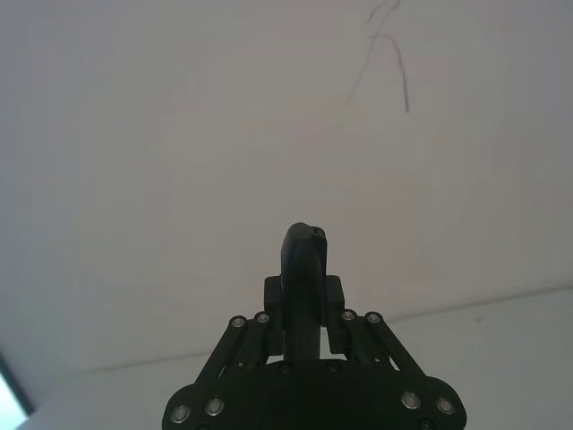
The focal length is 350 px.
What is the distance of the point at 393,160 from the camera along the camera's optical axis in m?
0.491

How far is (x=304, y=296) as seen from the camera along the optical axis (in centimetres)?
15.0

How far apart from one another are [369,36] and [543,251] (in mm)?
379

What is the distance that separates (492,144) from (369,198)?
0.571 ft

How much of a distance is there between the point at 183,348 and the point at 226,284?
176mm

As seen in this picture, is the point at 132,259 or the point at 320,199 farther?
the point at 132,259

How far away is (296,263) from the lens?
149 millimetres

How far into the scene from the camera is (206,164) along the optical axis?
1.797 ft

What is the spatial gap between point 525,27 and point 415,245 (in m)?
0.301

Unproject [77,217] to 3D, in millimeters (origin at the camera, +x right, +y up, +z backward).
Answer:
(-376, -5, -629)

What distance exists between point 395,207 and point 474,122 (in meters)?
0.150

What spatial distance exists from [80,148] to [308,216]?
0.398 m

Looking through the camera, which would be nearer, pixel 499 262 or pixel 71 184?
pixel 499 262

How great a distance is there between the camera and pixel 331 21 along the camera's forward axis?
45.4 cm

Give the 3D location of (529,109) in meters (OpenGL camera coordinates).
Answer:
(0.305, 0.132, -0.440)

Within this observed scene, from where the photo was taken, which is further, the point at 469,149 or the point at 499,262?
the point at 499,262

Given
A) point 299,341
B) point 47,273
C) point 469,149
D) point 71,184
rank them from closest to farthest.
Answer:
point 299,341
point 469,149
point 71,184
point 47,273

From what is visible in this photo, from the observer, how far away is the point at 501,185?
47.4cm

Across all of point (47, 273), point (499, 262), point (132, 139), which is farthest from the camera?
point (47, 273)

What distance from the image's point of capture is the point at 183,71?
0.512 meters

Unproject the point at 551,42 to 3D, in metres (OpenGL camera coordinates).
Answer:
(0.313, 0.203, -0.414)

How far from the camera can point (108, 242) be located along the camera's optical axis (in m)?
0.631

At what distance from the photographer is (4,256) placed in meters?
0.697
